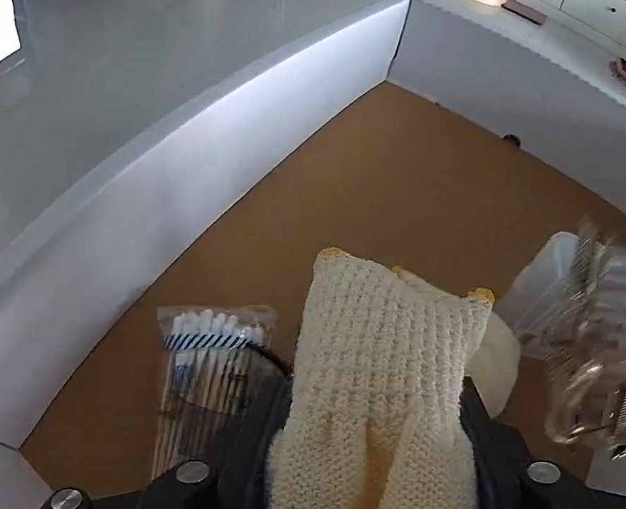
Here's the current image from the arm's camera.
Operator: Hey, which is nearer the camera, the point at (284, 395) or the white container at pixel (232, 111)?
Robot: point at (284, 395)
Operator: Kindly provide the distance between the white container at pixel (232, 111) and the cream knitted glove at pixel (381, 424). [inches] Leave out the unit.
Robot: 8.2
Operator: Which has the larger distance to the camera, the point at (563, 41) or the cream knitted glove at pixel (381, 424)?
Robot: point at (563, 41)
Operator: Which lies at a shorter distance from the camera: the point at (241, 25) or the point at (370, 422)?
Robot: point at (370, 422)
Operator: Camera distance of the point at (52, 168) in inches? Leave out the unit.
Robot: 44.5
Operator: Find the depth of the point at (309, 417). [inches] Leave out the unit.
Robot: 3.5
Operator: Report the depth value at the point at (502, 260). [inches] Leave out the unit.
Robot: 11.7
